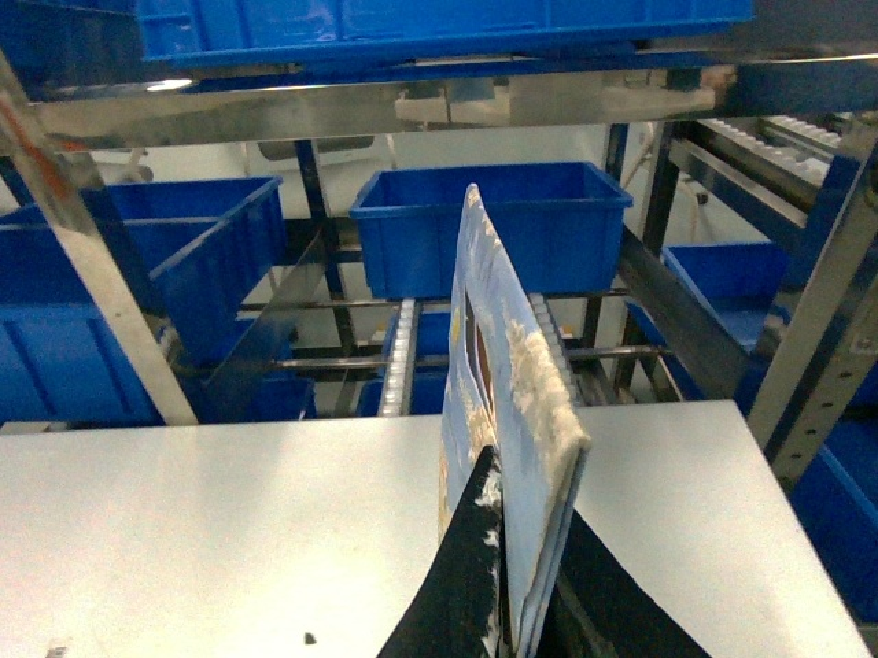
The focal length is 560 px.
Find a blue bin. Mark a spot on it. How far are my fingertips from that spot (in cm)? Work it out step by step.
Where the fingertips would meet: pixel (500, 468), depth ~ 10.0 cm
Blue bin: pixel (578, 254), depth ~ 96.7 cm
Forward = object depth - fingertip depth = 96.7 - 10.0 = 86.7 cm
Right of the fingertips ~ 21.0 cm
Down from the fingertips ~ -17.8 cm
Distance = sqrt(forward**2 + right**2 + down**2) = sqrt(86.7**2 + 21.0**2 + (-17.8)**2) = 91.0 cm
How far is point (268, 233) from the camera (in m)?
1.029
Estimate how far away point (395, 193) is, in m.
1.226
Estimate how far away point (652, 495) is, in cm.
55.2
